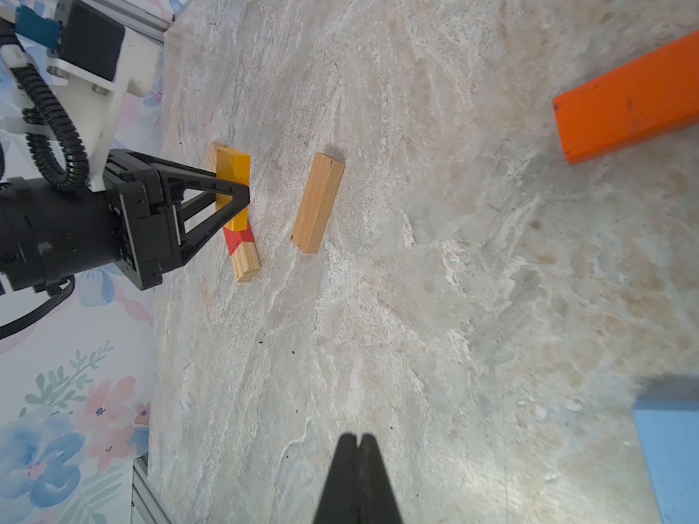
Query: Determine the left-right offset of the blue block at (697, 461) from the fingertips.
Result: right: 125 millimeters
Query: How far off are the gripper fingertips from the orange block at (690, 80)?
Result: 176 millimeters
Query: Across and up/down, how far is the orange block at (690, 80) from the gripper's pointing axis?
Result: right: 127 millimeters, up: 84 millimeters
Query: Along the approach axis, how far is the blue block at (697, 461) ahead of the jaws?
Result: 23 millimeters
